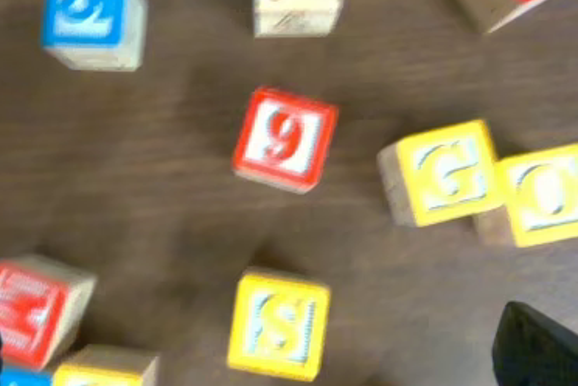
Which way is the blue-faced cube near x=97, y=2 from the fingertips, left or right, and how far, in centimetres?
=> Roughly 5.0 cm left for the blue-faced cube near x=97, y=2.
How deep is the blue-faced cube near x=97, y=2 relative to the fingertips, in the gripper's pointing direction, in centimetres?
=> Something like 12.9 cm.
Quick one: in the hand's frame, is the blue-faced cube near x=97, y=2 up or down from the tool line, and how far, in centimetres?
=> You need 4.3 cm up.
